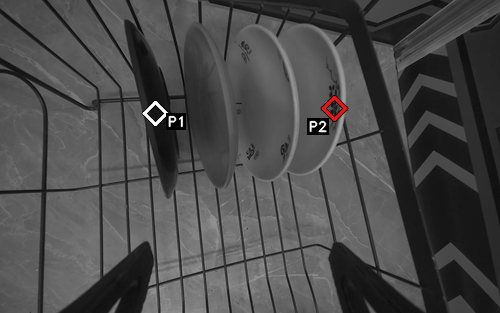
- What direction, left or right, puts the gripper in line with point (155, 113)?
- left
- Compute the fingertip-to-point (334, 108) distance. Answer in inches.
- 5.1 inches
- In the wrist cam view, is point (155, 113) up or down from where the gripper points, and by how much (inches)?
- up: 2.2 inches
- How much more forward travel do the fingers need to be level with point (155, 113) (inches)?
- 2.1 inches
